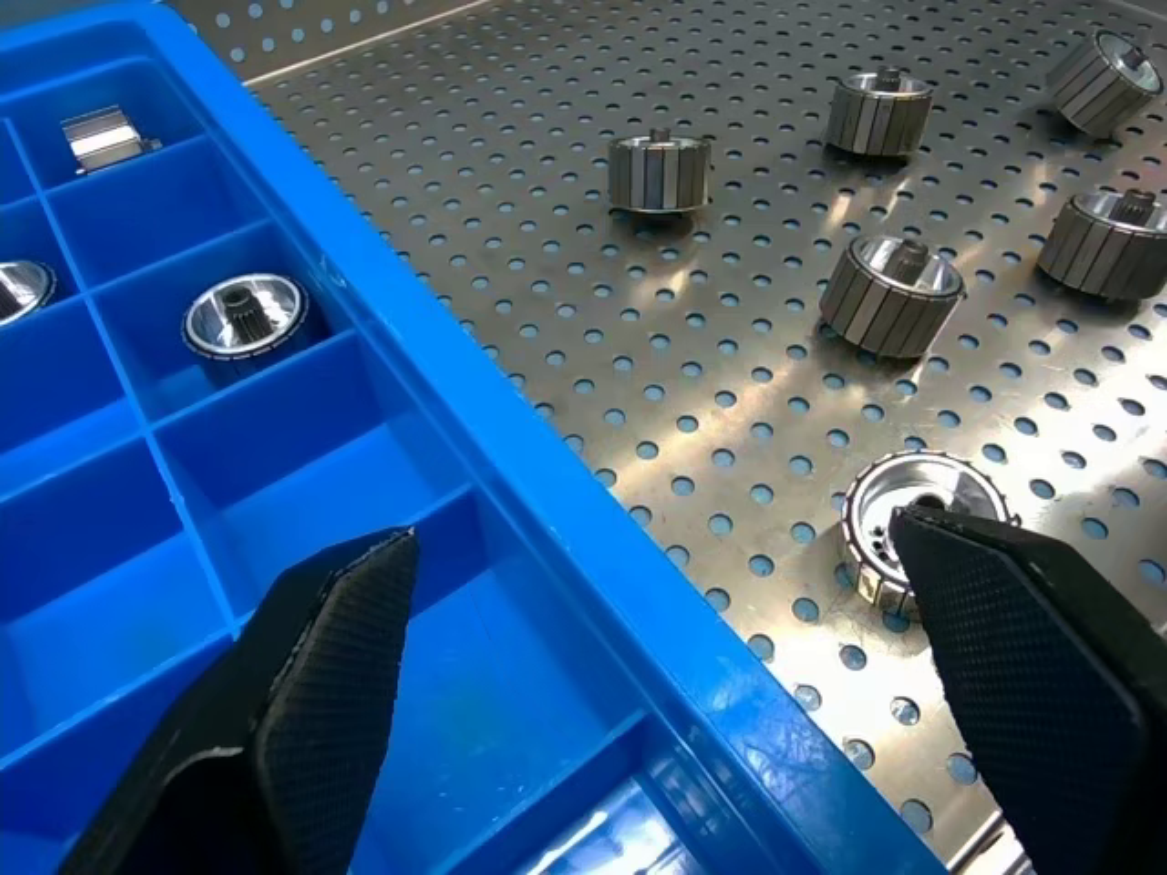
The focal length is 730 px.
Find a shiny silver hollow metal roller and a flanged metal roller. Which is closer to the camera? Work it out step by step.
Shiny silver hollow metal roller: pixel (659, 172), depth ~ 28.1 cm
Flanged metal roller: pixel (1104, 250), depth ~ 24.7 cm
Depths: 24.7 < 28.1
Closer: flanged metal roller
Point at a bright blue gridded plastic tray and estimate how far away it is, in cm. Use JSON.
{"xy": [533, 648], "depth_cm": 18.3}
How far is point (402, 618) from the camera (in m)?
0.099
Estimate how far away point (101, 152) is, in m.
0.228
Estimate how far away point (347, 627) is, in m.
0.078
